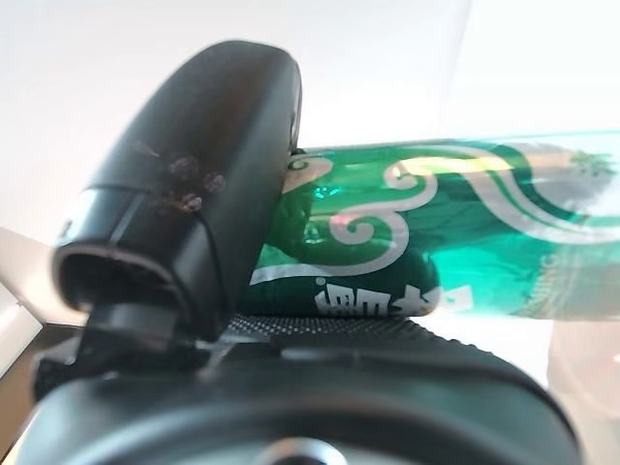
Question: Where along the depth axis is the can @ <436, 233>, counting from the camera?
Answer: 7.5 centimeters

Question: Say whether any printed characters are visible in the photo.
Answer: Yes, some white characters are visible.

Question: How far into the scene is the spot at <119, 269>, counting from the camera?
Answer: 5.2 centimeters

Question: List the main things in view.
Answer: Green printed bottle, black gripper, pale background

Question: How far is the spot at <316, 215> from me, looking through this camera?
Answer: 7.5 centimeters

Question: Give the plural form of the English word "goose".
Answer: The plural of "goose" is "geese".

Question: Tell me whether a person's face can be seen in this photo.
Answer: No, there is no face in view.

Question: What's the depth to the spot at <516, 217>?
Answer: 7.6 centimeters

